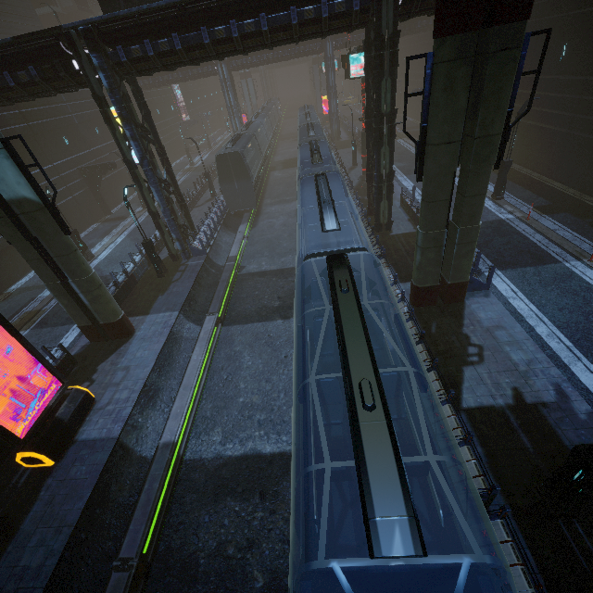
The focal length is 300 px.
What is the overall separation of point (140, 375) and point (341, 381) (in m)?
9.49

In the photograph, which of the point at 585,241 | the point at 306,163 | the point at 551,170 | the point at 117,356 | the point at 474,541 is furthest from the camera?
the point at 551,170

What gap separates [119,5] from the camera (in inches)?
658

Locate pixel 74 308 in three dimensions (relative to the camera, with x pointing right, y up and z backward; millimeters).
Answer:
(-10005, -522, -13367)

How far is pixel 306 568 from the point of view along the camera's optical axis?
3312 millimetres

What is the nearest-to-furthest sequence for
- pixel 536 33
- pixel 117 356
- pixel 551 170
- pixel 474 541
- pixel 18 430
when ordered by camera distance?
pixel 474 541, pixel 536 33, pixel 18 430, pixel 117 356, pixel 551 170

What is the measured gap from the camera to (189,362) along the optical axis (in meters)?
13.2

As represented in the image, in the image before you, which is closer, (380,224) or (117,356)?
(117,356)

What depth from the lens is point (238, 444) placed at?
1061cm

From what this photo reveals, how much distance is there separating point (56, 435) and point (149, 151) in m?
16.2

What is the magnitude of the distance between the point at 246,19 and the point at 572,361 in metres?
18.9

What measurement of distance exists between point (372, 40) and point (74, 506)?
2301cm

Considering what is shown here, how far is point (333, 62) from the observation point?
37.3 meters

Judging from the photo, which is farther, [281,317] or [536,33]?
[281,317]

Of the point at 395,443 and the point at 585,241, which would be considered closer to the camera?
the point at 395,443

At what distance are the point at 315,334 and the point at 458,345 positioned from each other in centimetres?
677

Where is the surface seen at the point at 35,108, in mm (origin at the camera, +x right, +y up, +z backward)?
(-22157, 15939, -25188)

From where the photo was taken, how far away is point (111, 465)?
9.84 m

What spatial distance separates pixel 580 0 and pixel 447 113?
1927 centimetres

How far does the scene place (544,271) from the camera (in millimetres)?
13562

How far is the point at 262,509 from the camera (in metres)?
8.90

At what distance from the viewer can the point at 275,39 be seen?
45.1 ft

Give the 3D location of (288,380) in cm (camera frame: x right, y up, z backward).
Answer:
(-33, -352, -1245)
